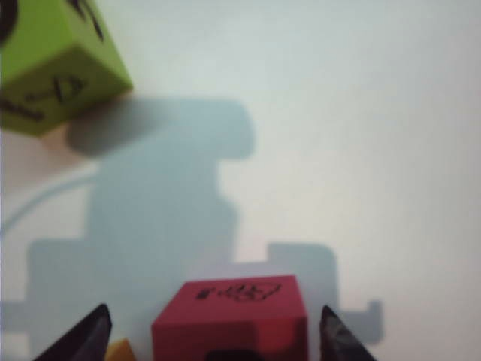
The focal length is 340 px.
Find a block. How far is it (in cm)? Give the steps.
Location: (231, 318)
Opposite edges: (157, 317), (307, 317)
Size in the image = 307 - 157 = 150 px
Real size ≈ 5.0 cm
Depth = focal length × real size / size in the image = 340 × 5.0 / 150 = 11.3 cm
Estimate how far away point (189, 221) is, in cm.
15.9
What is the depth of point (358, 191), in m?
0.15
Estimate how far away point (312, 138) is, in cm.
15.6
